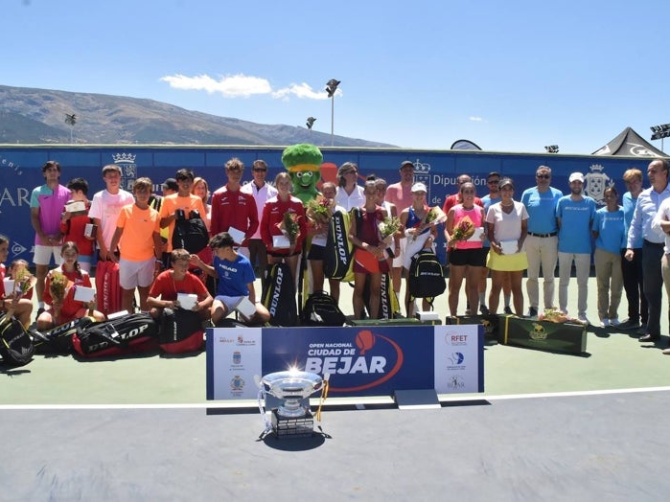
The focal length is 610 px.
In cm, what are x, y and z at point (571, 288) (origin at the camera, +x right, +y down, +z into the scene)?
(450, 72, 1152)

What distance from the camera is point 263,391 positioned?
4525 millimetres

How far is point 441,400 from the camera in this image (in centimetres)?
487

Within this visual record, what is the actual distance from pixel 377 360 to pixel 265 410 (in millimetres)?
976

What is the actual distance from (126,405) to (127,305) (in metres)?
2.97

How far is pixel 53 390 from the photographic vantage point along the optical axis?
5.16 meters

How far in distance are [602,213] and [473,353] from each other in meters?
4.07

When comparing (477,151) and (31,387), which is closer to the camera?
(31,387)

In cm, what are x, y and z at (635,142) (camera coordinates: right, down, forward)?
(1047, -379, 2108)

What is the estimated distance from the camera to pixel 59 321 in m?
6.71

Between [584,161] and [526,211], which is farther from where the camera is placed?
[584,161]

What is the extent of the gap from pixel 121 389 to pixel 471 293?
4.42m

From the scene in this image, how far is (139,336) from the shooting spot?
6.36 m

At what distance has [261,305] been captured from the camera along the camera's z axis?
6802mm

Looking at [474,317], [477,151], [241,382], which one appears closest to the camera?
[241,382]

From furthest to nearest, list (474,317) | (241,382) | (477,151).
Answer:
(477,151) > (474,317) > (241,382)

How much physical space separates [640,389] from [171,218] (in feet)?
17.5

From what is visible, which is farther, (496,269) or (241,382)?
(496,269)

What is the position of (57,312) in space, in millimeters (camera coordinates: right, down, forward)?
(-3039, 676, 6688)

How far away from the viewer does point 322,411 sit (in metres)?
4.65

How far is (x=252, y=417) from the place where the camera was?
4.48m

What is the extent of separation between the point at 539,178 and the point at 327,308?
338 cm

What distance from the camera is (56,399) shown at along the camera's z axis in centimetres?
491
